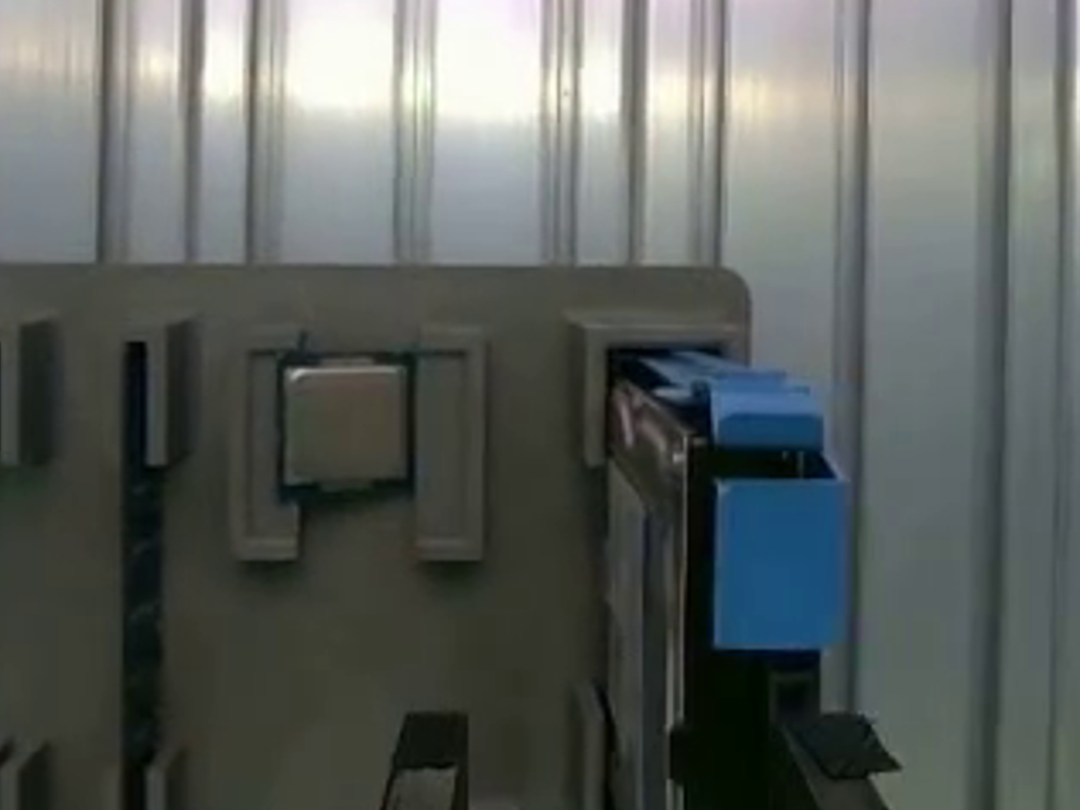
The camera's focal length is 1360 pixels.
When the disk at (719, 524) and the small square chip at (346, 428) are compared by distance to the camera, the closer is the disk.
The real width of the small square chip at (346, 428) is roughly 1.2 inches.
